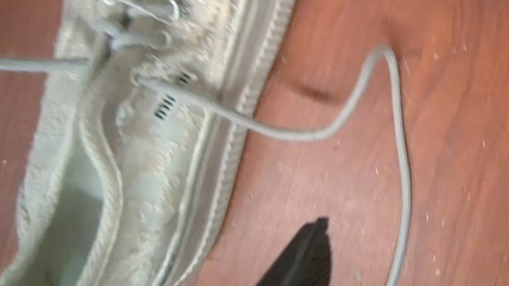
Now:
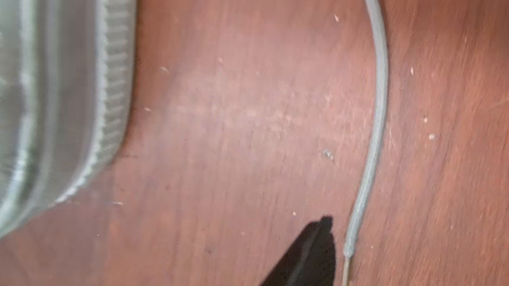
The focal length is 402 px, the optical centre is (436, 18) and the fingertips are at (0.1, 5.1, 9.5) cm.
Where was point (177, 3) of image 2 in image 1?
[268, 149]
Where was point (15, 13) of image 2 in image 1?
[187, 166]
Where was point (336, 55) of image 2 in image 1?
[373, 199]
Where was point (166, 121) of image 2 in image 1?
[245, 234]
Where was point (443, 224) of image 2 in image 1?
out of view
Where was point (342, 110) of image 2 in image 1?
[373, 242]
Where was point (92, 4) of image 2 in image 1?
[221, 152]
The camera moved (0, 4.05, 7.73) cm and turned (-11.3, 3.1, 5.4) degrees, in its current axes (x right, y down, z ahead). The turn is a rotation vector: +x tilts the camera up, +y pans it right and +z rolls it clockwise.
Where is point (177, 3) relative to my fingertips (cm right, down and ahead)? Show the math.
Same point in image 1: (268, 149)
Lens distortion: small
Without the rotation = (268, 149) rotated by (11.3, -3.1, -5.4) degrees = (260, 83)
Disparity in x = 260 - 177 = 83 px
Pixels from centre = 260 - 436 = -176 px
Depth = (focal length * move right - pixels from centre * move ahead) / disparity = (402 * 0 - (-176) * 7.73) / 83 = (0 - (-1360.48)) / 83 = 1360.48 / 83 = 16.4 cm
Right of the camera = (x - centre x) * depth / focal length = (177 - 436) * 16.4 / 402 = -10.6 cm
Down from the camera = (y - centre y) * depth / focal length = (3 - 18) * 16.4 / 402 = -0.6 cm
From the fingertips = (right, down, depth) - fingertips = (-10.6, -0.6, 16.4) - (0.1, 5.1, 9.5) = (-10.7, -5.7, 6.9) cm
Between the fingers? no
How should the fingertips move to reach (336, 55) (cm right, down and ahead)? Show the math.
Same point in image 1: (373, 199)
Lens distortion: small, but non-square pixels can throw off triangulation
Estimated depth ≈ 17.3 cm
Right of the camera = (x - centre x) * depth / focal length = (336 - 436) * 17.3 / 402 = -4.3 cm
Down from the camera = (y - centre y) * depth / focal length = (55 - 18) * 17.3 / 402 = 1.6 cm
From the fingertips = (right, down, depth) - fingertips = (-4.3, 1.6, 17.3) - (0.1, 5.1, 9.5) = (-4.4, -3.5, 7.8) cm
Between the fingers? no
